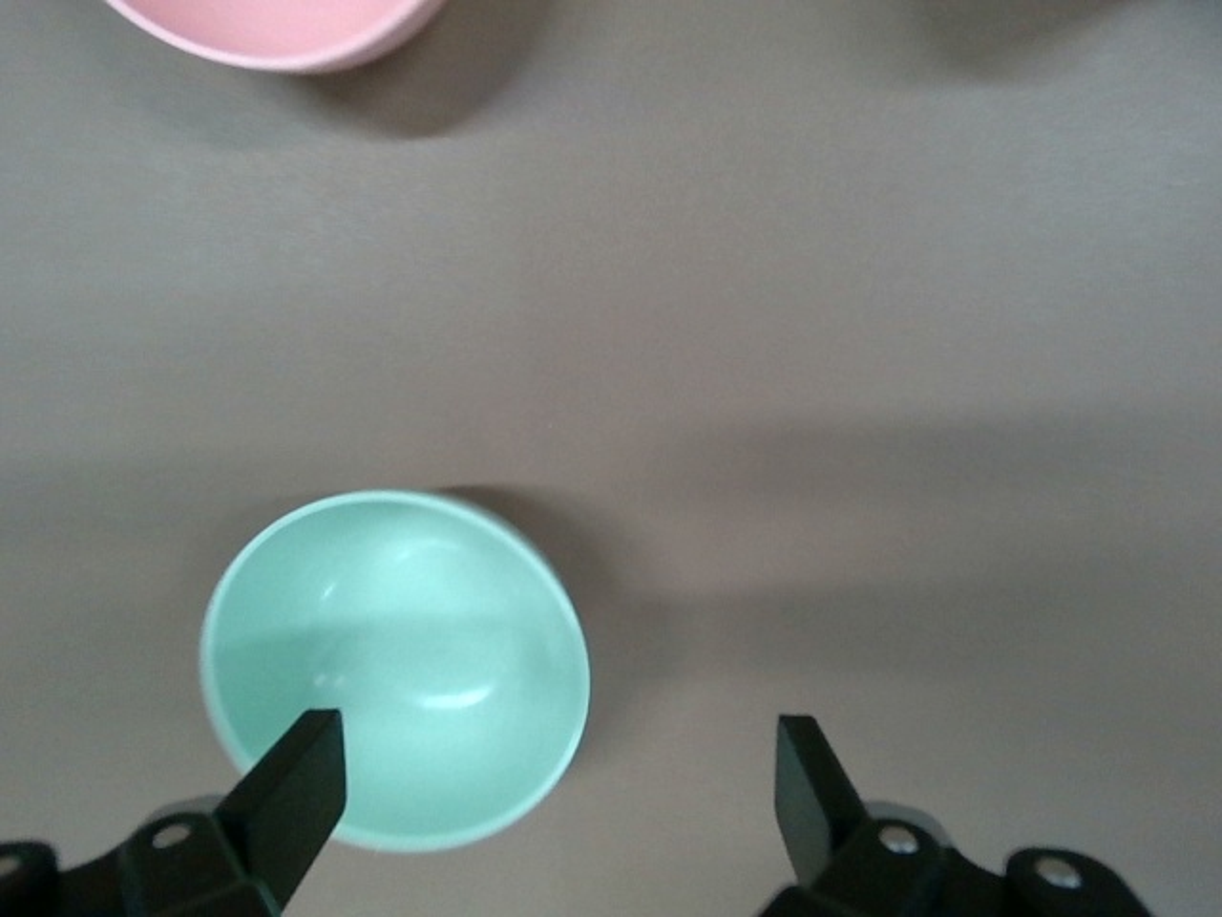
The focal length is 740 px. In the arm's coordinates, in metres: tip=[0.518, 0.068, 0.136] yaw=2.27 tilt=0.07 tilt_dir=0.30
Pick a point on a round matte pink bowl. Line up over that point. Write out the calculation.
Round matte pink bowl: pixel (291, 37)
Spot straight below the gripper: (594, 550)
Gap right in the picture ≈ -0.098 m
Gap up in the picture ≈ 0.184 m
Picture right, in the arm's axes = (cos(yaw), sin(yaw)) = (cos(2.27), sin(2.27)) = (-0.644, 0.765)
Picture up, in the arm's axes = (-sin(yaw), cos(yaw)) = (-0.765, -0.644)
Move = gap right × picture right + gap up × picture up = -0.098 × (-0.644, 0.765) + 0.184 × (-0.765, -0.644) = (-0.078, -0.193) m
Target = tip + move = (0.518, 0.068) + (-0.078, -0.193) = (0.440, -0.125) m
Length of the move = √((-0.078)² + (-0.193)²) = 0.208 m
Lined up already (within 0.02 m)? 0.208 ≥ 0.02, so no
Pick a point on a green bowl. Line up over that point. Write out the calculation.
Green bowl: pixel (401, 610)
Spot straight below the gripper: (594, 550)
Gap right in the picture ≈ -0.078 m
Gap up in the picture ≈ -0.024 m
Picture right, in the arm's axes = (cos(yaw), sin(yaw)) = (cos(2.27), sin(2.27)) = (-0.644, 0.765)
Picture up, in the arm's axes = (-sin(yaw), cos(yaw)) = (-0.765, -0.644)
Move = gap right × picture right + gap up × picture up = -0.078 × (-0.644, 0.765) + (-0.024) × (-0.765, -0.644) = (0.069, -0.044) m
Target = tip + move = (0.518, 0.068) + (0.069, -0.044) = (0.587, 0.024) m
Length of the move = √(0.069² + (-0.044)²) = 0.082 m
Lined up already (within 0.02 m)? 0.082 ≥ 0.02, so no
